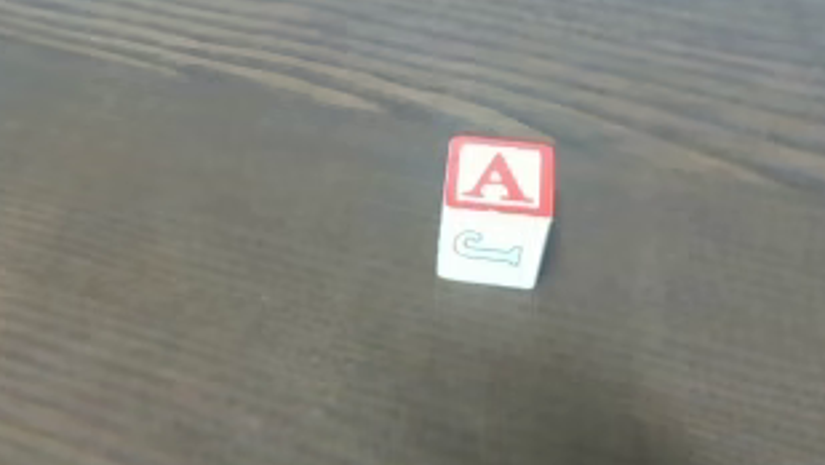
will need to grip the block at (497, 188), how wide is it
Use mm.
~29 millimeters
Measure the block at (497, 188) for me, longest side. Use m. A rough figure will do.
~0.04 meters
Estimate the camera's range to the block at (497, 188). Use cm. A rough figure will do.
~24 centimeters
